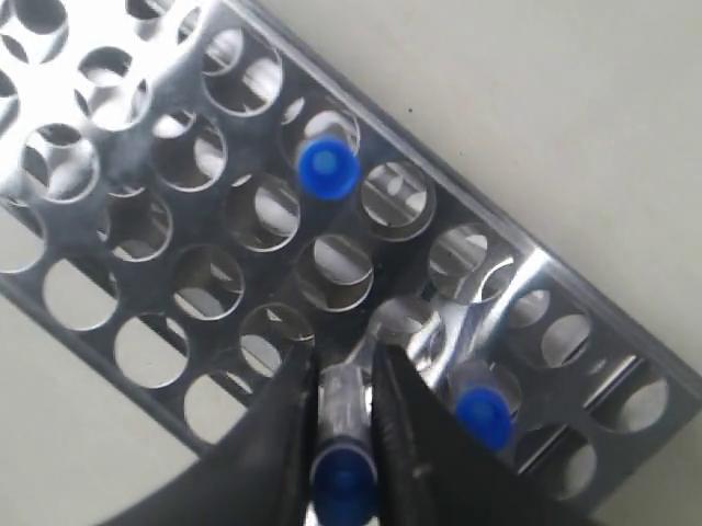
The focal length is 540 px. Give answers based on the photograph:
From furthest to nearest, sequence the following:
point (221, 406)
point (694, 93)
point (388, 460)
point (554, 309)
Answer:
point (221, 406), point (694, 93), point (554, 309), point (388, 460)

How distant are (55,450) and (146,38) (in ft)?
0.683

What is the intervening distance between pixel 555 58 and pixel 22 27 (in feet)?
0.606

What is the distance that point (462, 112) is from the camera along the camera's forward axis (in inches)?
8.76

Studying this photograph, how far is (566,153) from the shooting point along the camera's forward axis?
22.1 centimetres

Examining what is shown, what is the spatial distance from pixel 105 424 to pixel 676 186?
269 mm

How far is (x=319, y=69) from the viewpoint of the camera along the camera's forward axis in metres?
0.142

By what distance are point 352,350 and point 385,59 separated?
0.417 ft

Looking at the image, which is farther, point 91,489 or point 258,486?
point 91,489

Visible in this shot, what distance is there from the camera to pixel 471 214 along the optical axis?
14.1cm

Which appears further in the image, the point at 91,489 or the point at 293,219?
the point at 91,489

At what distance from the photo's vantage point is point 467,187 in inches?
5.56

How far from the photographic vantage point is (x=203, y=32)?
0.142m

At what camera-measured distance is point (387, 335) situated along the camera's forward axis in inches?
6.01

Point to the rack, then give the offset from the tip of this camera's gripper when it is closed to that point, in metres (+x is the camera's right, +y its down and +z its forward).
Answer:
(527, 275), offset (0.047, -0.023, 0.023)

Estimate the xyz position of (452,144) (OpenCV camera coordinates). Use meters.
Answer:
(0.043, -0.040, 0.225)

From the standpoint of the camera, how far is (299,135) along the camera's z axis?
0.144 metres

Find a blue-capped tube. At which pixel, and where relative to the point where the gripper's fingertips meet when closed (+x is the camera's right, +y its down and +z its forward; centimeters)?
[342, 477], offset (-0.1, 0.6, -3.3)

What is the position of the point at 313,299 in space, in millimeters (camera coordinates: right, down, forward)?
(-10, 17, 153)
